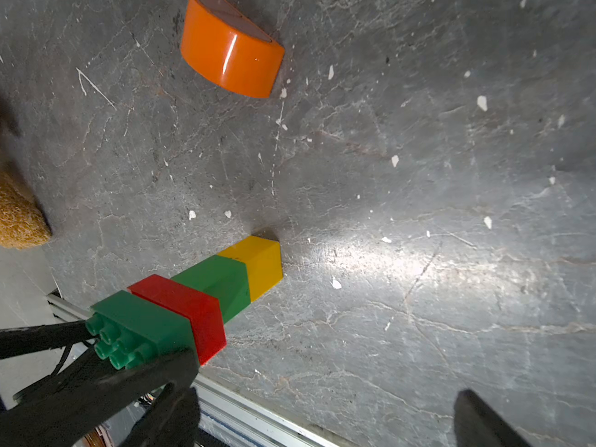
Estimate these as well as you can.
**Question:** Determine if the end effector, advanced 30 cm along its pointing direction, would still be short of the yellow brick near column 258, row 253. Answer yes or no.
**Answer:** no

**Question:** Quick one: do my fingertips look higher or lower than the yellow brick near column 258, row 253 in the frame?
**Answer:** lower

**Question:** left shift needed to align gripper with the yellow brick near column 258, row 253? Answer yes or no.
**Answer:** yes

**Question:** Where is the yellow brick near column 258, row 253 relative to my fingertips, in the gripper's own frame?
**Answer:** left: 5.6 cm / down: 3.3 cm / forward: 13.9 cm

